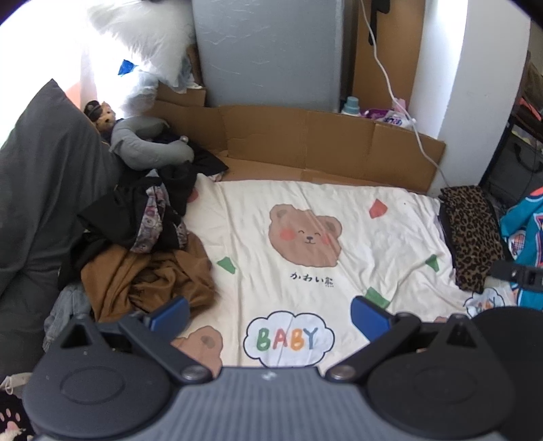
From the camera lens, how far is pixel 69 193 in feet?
1.653

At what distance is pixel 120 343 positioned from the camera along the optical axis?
0.080 meters

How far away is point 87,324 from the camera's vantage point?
7.2 centimetres

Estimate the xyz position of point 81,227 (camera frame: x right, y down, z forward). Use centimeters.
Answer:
(-52.0, -3.5, 54.9)

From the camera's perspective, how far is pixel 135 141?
0.622m

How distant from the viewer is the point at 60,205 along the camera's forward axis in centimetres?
48.5

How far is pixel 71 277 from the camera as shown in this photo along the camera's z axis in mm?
430

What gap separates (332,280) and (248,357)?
0.836 feet

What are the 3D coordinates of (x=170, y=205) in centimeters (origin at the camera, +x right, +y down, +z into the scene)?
(-26.3, -9.1, 62.8)

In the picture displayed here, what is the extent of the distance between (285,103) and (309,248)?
470 millimetres

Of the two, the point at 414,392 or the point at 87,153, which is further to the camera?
the point at 87,153

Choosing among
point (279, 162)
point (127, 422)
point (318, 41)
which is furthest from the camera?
point (279, 162)

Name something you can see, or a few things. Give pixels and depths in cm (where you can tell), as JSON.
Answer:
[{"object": "brown garment", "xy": [146, 282], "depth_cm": 51.0}, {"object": "cream bear-print sheet", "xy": [305, 210], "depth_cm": 69.3}, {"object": "white cable", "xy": [385, 75]}, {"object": "grey plastic-wrapped appliance", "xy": [268, 51], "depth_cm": 58.8}, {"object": "dark grey cushion", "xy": [41, 190]}, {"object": "little teddy", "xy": [102, 115], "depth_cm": 60.4}]

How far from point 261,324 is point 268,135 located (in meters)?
0.600

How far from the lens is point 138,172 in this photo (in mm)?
657

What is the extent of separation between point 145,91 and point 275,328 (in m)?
0.794

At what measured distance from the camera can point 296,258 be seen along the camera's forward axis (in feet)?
1.990

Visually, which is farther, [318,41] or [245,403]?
[318,41]
